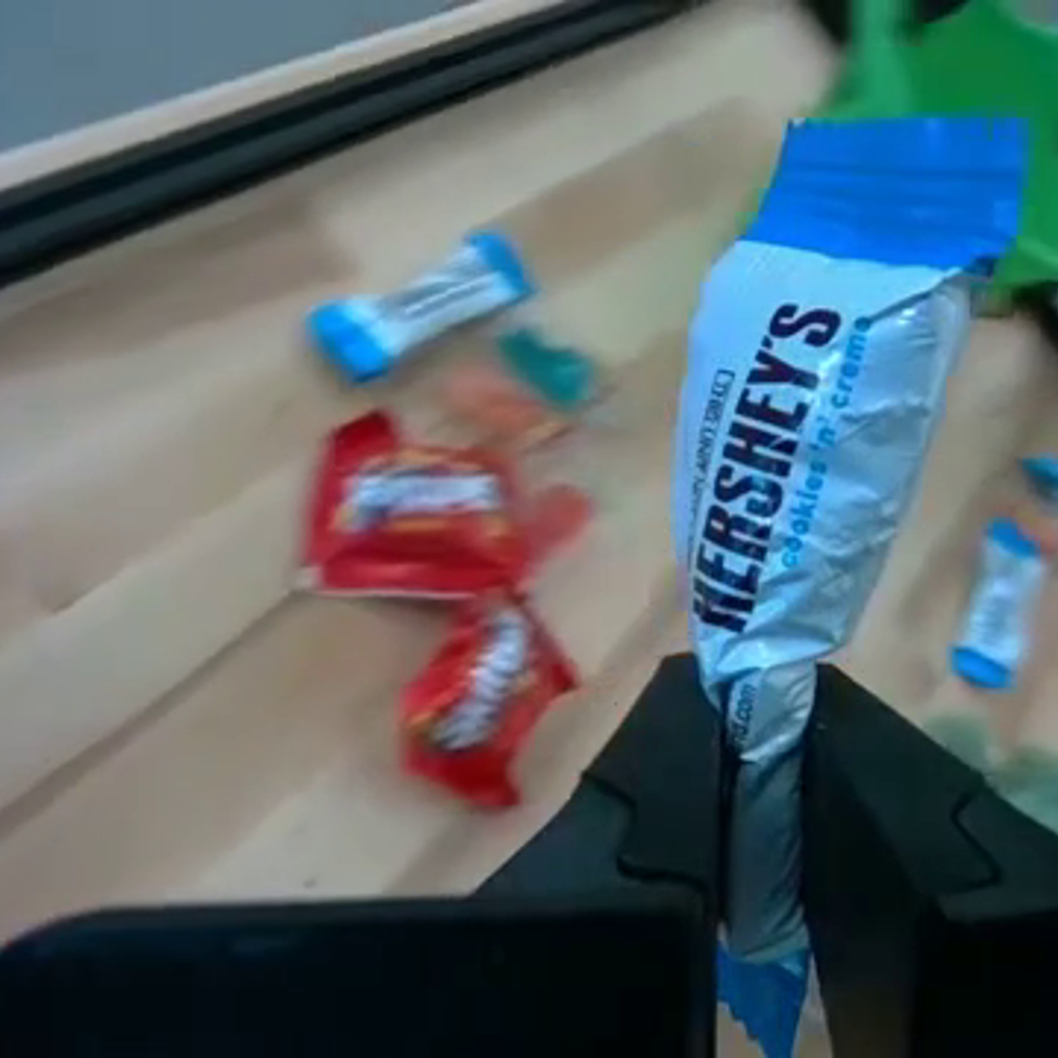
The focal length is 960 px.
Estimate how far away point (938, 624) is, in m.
0.49
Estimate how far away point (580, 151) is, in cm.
45.9
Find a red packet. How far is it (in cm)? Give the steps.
Location: (498, 674)
Opposite edges: (444, 782), (528, 610)
Span in the image = √((528 − 444)² + (782 − 610)²) = 191 px
Actual span ≈ 6.5 cm
Depth = focal length × actual span / span in the image = 960 × 6.5 / 191 = 32.7 cm
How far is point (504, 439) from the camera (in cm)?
38.2
